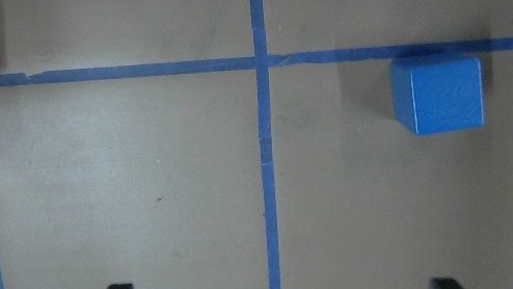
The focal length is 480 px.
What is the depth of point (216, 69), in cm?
38.6
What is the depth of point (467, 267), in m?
0.421
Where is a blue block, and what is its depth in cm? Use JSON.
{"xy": [438, 88], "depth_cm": 33.6}
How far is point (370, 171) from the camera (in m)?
0.403
